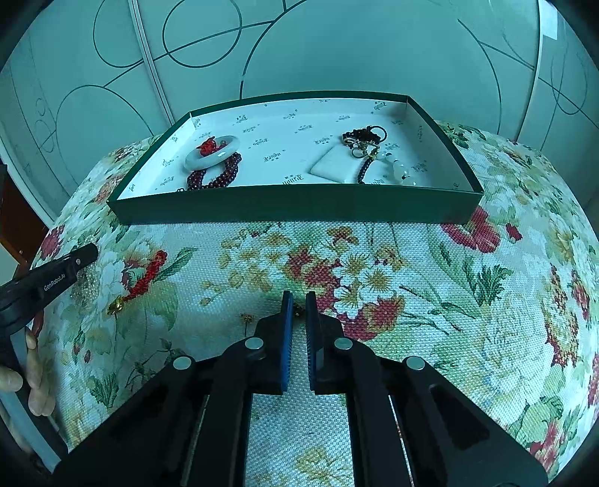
<question>What is the true 3D distance from the green tray near 299,204 to the spot at 439,146? A rough figure will do. Say it as you would aloud.</question>
<answer>Sixteen centimetres</answer>
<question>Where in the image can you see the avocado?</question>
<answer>No avocado visible</answer>
